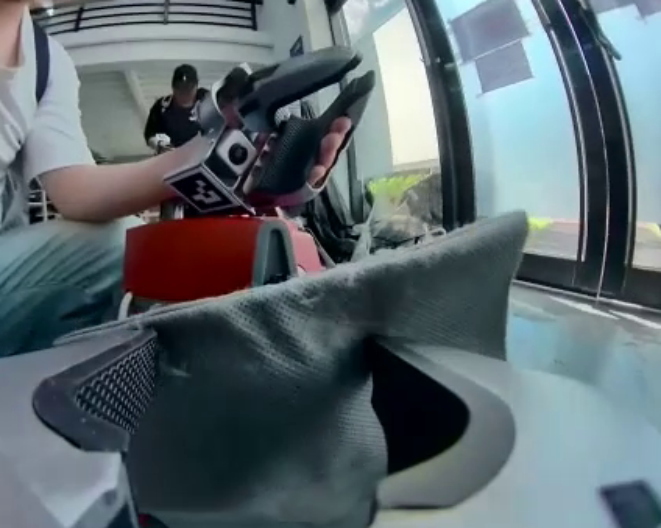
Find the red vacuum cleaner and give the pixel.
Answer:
(201, 257)

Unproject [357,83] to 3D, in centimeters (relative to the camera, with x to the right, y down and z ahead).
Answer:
(2.6, -12.3, 14.0)

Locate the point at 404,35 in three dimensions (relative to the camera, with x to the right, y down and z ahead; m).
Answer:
(0.630, -1.500, 1.203)

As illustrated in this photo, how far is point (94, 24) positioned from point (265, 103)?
369.1cm

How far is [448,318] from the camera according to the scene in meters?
0.100

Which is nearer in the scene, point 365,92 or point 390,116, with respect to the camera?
point 365,92

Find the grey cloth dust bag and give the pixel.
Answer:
(279, 373)

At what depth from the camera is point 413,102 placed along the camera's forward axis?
4.512 ft

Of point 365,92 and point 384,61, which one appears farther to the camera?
point 384,61

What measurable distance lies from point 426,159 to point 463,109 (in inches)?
15.37

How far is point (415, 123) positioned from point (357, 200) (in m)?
0.792

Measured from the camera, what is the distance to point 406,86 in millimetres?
1372

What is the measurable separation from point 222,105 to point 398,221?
5.225 feet

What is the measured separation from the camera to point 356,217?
6.831 feet

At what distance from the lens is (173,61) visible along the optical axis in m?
1.603

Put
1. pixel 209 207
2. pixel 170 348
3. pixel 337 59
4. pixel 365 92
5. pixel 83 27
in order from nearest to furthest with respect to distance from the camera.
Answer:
pixel 170 348 → pixel 337 59 → pixel 365 92 → pixel 209 207 → pixel 83 27

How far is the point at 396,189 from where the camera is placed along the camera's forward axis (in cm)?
172.4

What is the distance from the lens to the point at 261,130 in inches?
6.49

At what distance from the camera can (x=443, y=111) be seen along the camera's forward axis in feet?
3.999
